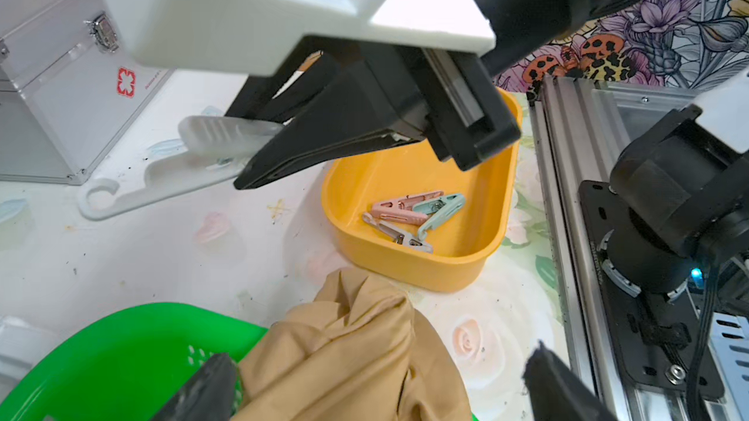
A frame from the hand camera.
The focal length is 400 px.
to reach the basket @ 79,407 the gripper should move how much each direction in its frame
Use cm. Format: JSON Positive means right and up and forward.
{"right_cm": -17.8, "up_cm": -13.9, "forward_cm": 8.0}
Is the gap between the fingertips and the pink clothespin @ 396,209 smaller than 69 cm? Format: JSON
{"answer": true}
